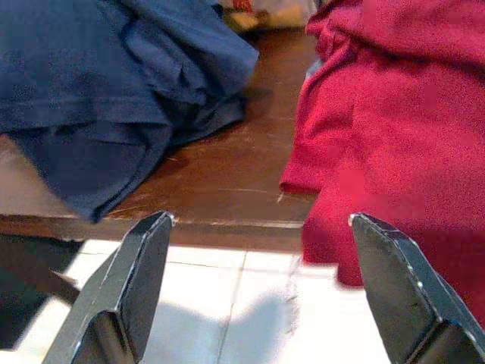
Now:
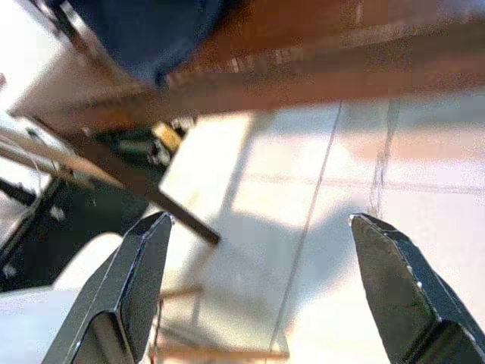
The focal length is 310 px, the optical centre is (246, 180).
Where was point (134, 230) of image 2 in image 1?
on the gripper
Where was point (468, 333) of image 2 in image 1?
on the gripper
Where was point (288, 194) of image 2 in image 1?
[211, 281]
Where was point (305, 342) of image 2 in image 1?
out of view
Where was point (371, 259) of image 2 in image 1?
on the gripper
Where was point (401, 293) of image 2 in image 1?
on the gripper
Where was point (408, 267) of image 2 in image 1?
on the gripper
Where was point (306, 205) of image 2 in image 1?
[229, 293]
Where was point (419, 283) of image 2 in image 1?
on the gripper
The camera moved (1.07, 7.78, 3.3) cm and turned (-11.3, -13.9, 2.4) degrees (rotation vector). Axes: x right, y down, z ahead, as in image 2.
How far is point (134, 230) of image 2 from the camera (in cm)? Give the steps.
In image 1: it moves with the camera, so can't triangulate
Depth by eye ~ 9.4 cm
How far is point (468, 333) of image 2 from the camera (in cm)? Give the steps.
In image 1: it moves with the camera, so can't triangulate
Depth by eye ~ 6.3 cm
